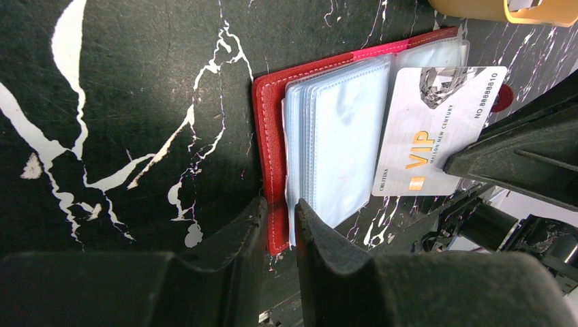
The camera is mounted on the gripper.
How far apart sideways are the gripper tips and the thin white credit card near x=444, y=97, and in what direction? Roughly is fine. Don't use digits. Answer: right: nine centimetres
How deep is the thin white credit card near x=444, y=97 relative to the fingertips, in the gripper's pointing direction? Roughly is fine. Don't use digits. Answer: four centimetres
